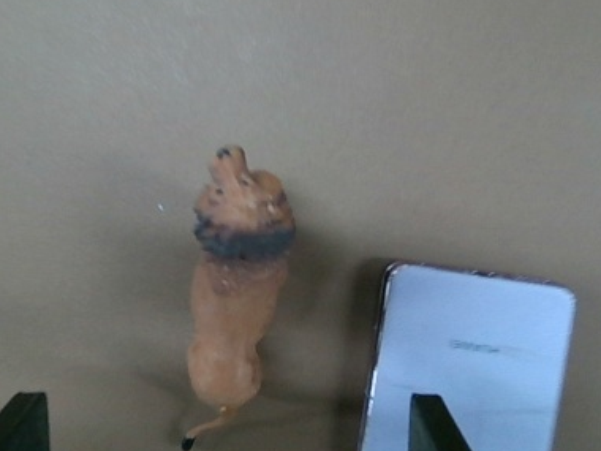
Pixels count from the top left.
What's the depth of point <375, 231> in this frame?
0.27 m
How far away from the viewer does point <369, 310> sit?
0.27 m
What distance is there between point <369, 310> and point <375, 231>?
0.03 m
Camera distance of point <318, 295>?
0.27 m
Camera distance of point <343, 263>?
0.27 m
